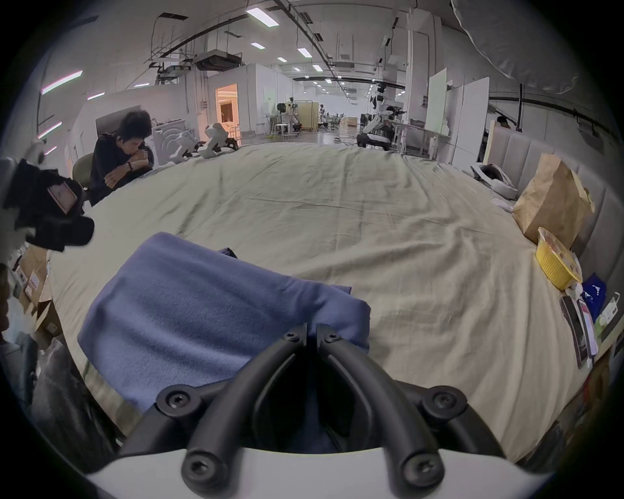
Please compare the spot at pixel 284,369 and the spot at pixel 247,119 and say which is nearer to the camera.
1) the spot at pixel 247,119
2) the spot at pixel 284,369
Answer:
2
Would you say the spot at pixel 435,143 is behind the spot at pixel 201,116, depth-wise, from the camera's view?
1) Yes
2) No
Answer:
2
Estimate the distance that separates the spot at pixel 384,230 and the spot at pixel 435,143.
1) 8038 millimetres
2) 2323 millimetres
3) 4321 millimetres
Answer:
3
